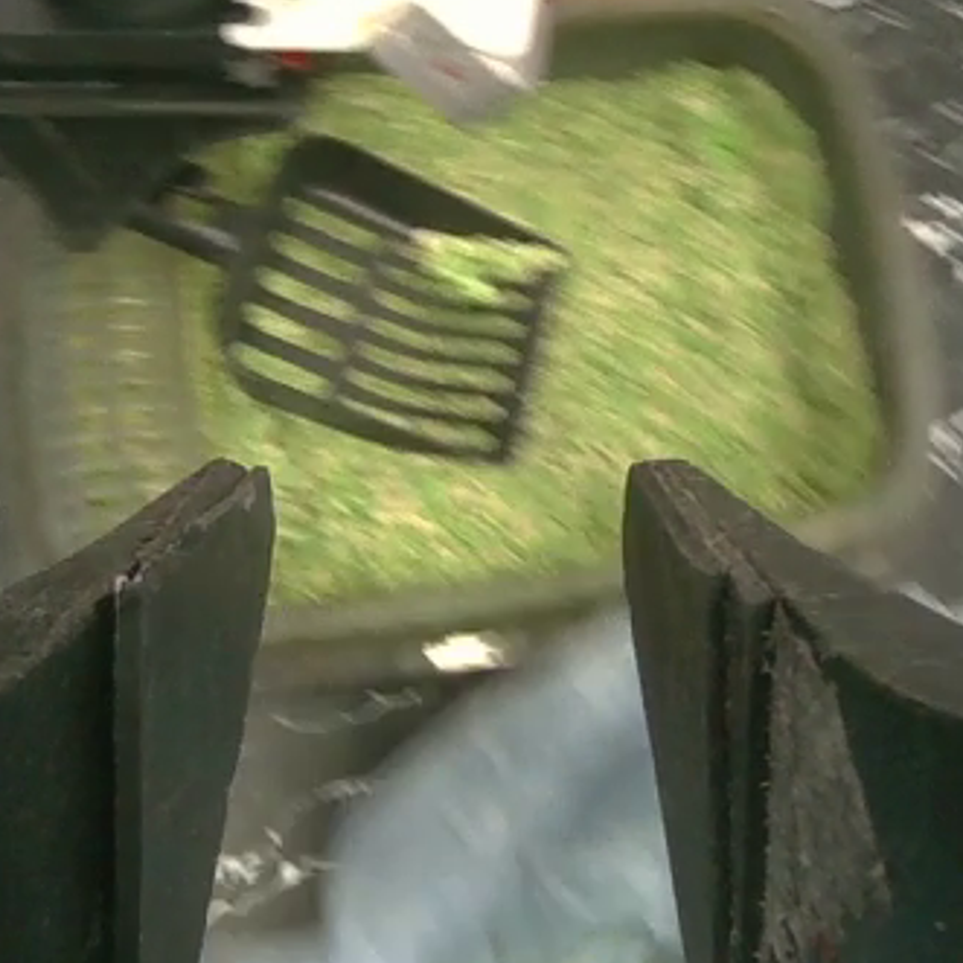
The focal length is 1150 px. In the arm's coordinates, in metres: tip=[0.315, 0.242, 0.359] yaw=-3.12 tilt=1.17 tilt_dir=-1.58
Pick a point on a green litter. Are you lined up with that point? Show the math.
Green litter: at (705, 341)
Spot straight below the gripper: (370, 596)
Error right in the image ≈ 0.143 m
Error up in the image ≈ 0.113 m
Image right, in the arm's axes = (cos(yaw), sin(yaw)) = (cos(-3.12), sin(-3.12)) = (-1.000, -0.022)
Image up, in the arm's axes = (-sin(yaw), cos(yaw)) = (0.022, -1.000)
Move = error right · image right + error up · image up = 0.143 · (-1.000, -0.022) + 0.113 · (0.022, -1.000) = (-0.141, -0.116) m
Goal = tip + move = (0.315, 0.242) + (-0.141, -0.116) = (0.174, 0.126) m
Length of the move = √((-0.141)² + (-0.116)²) = 0.183 m
Lined up (within 0.02 m)? 0.183 ≥ 0.02, so no
